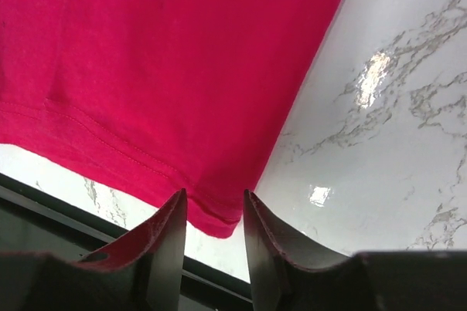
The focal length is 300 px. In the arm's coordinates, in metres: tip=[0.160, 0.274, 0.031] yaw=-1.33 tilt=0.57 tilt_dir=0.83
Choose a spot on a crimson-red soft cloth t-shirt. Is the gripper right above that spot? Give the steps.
Crimson-red soft cloth t-shirt: at (151, 63)
Going straight down, the gripper lands at: (224, 183)
Offset right in the picture ≈ -0.037 m
Offset up in the picture ≈ 0.062 m
Picture right, in the arm's axes = (cos(yaw), sin(yaw)) = (cos(-1.33), sin(-1.33)) = (0.238, -0.971)
Picture up, in the arm's axes = (-sin(yaw), cos(yaw)) = (0.971, 0.238)
Move = offset right · picture right + offset up · picture up = -0.037 · (0.238, -0.971) + 0.062 · (0.971, 0.238) = (0.051, 0.051) m
Goal = tip + move = (0.160, 0.274) + (0.051, 0.051) = (0.211, 0.325) m
Distance to move = √(0.051² + 0.051²) = 0.072 m
Lined up (within 0.02 m)? 0.072 ≥ 0.02, so no
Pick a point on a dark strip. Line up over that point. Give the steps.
Dark strip: at (43, 219)
Going straight down, the gripper lands at: (224, 183)
Offset right in the picture ≈ -0.156 m
Offset up in the picture ≈ -0.064 m
Picture right, in the arm's axes = (cos(yaw), sin(yaw)) = (cos(-1.33), sin(-1.33)) = (0.238, -0.971)
Picture up, in the arm's axes = (-sin(yaw), cos(yaw)) = (0.971, 0.238)
Move = offset right · picture right + offset up · picture up = -0.156 · (0.238, -0.971) + (-0.064) · (0.971, 0.238) = (-0.099, 0.136) m
Goal = tip + move = (0.160, 0.274) + (-0.099, 0.136) = (0.061, 0.410) m
Distance to move = √((-0.099)² + 0.136²) = 0.168 m
Lined up to begin with (within 0.02 m)? 0.168 ≥ 0.02, so no
